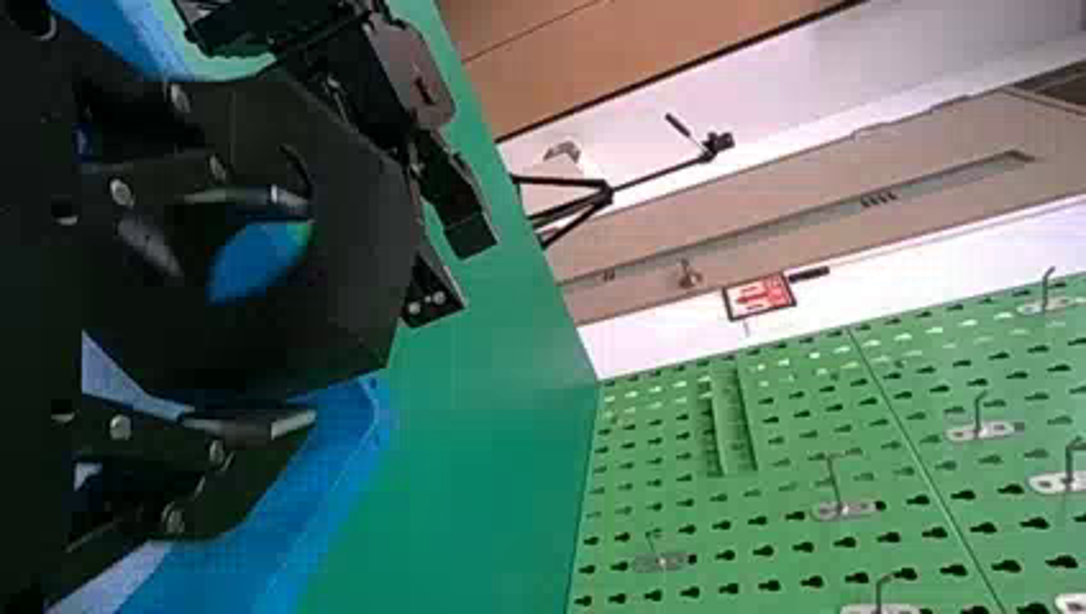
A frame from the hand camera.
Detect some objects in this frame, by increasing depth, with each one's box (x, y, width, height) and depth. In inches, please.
metal pegboard hook: [814, 453, 65, 69]; 28.9 in
metal pegboard hook: [948, 391, 69, 52]; 29.5 in
metal pegboard hook: [633, 530, 56, 43]; 30.5 in
green pegboard: [569, 289, 517, 325]; 31.6 in
red and white sign: [722, 274, 75, 48]; 57.4 in

